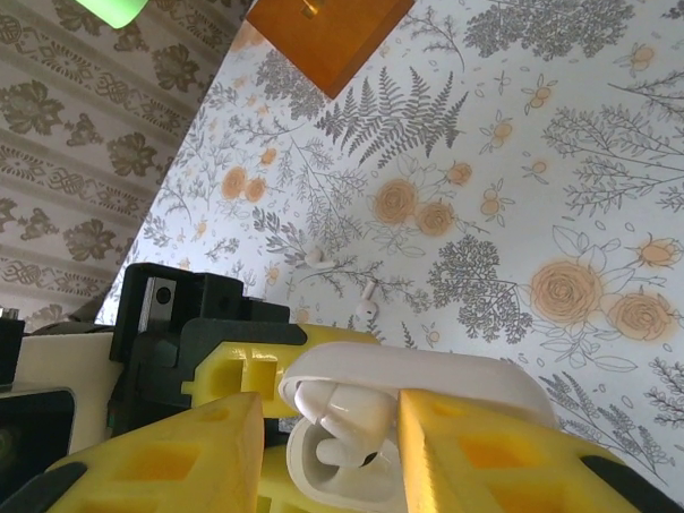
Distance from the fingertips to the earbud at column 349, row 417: 0.5 centimeters.
